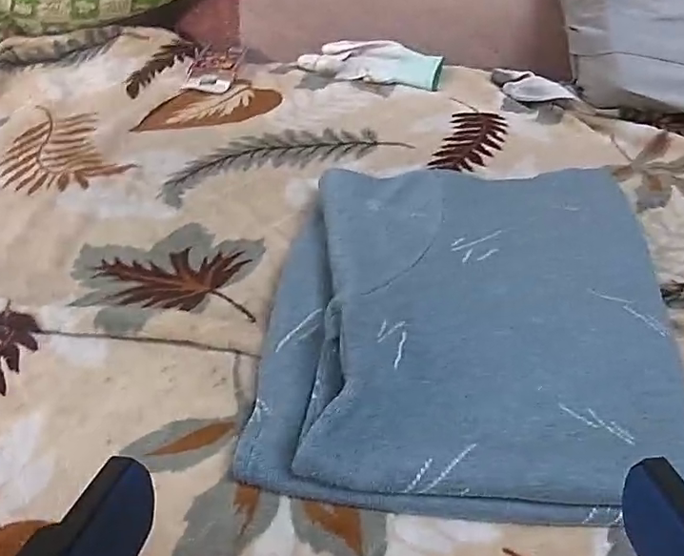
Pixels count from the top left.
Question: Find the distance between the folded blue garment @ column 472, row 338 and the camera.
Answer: It's roughly 0.323 meters from the lens.

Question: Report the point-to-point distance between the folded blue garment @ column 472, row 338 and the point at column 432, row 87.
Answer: That's roughly 0.429 meters.

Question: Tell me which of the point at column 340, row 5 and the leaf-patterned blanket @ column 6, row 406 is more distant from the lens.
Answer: That's the point at column 340, row 5.

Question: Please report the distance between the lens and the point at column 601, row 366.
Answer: Close to 0.311 meters.

